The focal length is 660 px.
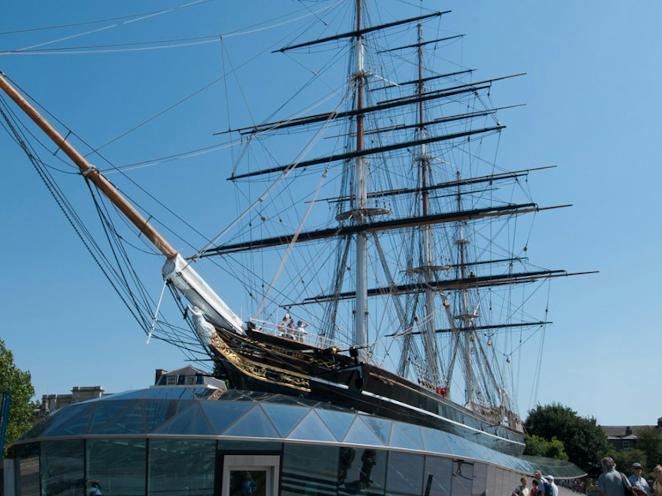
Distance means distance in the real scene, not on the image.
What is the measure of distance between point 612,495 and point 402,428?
10263 millimetres

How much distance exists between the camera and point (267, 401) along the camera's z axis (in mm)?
17113

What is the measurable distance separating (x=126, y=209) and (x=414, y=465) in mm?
11895

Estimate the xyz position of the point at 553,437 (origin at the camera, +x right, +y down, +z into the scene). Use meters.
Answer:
(25.00, 21.30, 75.53)

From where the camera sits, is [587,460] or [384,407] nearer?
[384,407]

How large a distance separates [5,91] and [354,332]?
69.4ft

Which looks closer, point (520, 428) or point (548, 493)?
point (548, 493)

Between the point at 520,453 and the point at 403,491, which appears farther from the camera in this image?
the point at 520,453

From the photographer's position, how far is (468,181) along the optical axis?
46.7m

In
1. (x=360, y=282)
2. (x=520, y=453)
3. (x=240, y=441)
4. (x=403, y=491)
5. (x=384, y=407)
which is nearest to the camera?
(x=240, y=441)

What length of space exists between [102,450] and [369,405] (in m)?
11.9

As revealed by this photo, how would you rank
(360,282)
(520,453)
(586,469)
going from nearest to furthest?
(360,282)
(520,453)
(586,469)

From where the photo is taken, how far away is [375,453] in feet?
56.8

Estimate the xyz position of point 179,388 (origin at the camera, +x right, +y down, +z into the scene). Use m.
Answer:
(-4.22, 3.90, 18.16)

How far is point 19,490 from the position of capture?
667 inches

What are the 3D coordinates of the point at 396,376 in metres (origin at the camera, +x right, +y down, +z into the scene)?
(2.60, 5.17, 26.61)

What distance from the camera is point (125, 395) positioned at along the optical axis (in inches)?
687

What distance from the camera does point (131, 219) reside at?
70.3 feet

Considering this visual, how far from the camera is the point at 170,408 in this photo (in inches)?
629

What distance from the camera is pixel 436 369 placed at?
47.9 meters

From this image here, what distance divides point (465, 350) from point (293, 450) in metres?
41.0

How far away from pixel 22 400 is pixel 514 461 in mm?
32435

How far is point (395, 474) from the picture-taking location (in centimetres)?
1789
